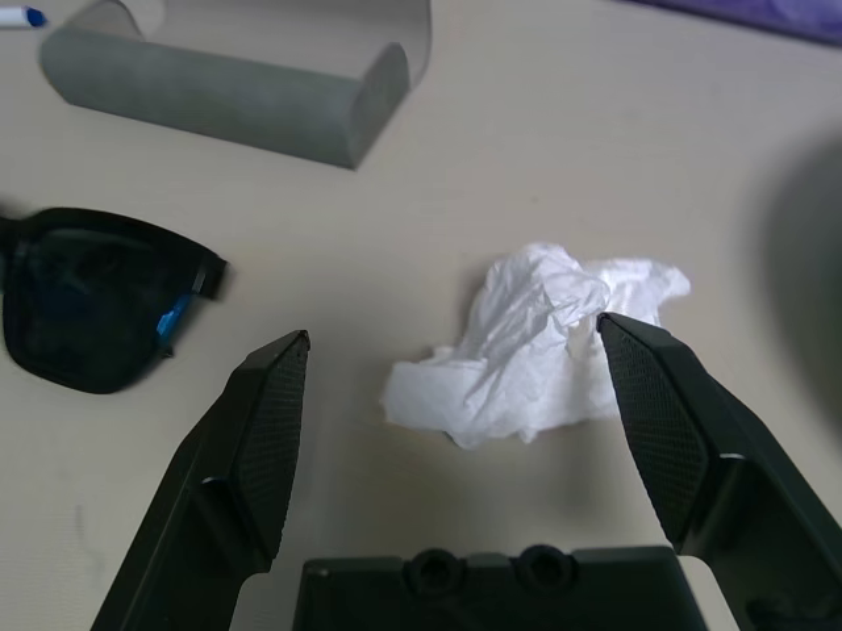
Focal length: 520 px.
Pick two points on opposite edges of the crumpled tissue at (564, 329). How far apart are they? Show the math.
True span ≈ 8.0 cm
Endpoints: (454, 442), (633, 259)
Span in pixels = √((633 − 454)² + (442 − 259)²) = 256 px
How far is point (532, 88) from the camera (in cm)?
23.1
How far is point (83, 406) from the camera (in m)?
0.153
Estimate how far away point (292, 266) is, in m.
0.180
